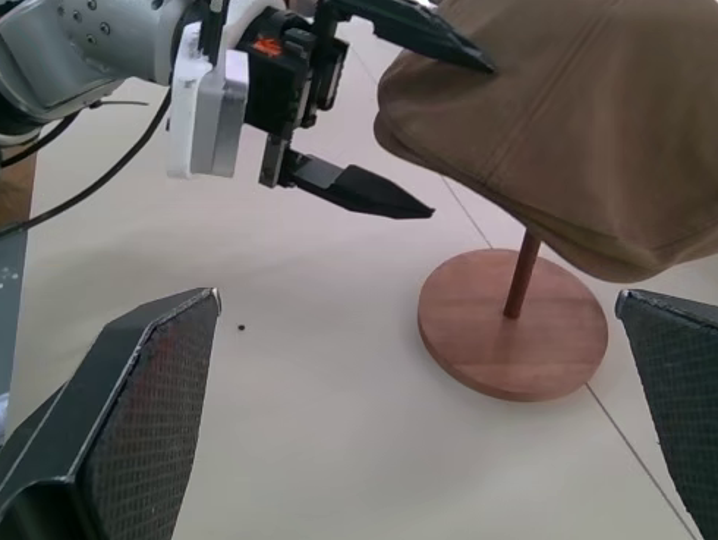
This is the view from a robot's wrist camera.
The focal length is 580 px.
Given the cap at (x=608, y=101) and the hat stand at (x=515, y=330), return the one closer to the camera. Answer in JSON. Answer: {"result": "cap"}
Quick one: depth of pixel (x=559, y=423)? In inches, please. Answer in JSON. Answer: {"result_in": 15.0}
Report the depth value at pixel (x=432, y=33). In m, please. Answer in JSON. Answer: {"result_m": 0.271}
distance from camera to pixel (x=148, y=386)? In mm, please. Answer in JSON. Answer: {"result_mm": 70}
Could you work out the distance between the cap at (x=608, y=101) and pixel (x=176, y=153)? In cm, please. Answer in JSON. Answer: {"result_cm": 19.6}
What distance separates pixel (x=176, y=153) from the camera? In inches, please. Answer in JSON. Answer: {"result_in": 9.9}
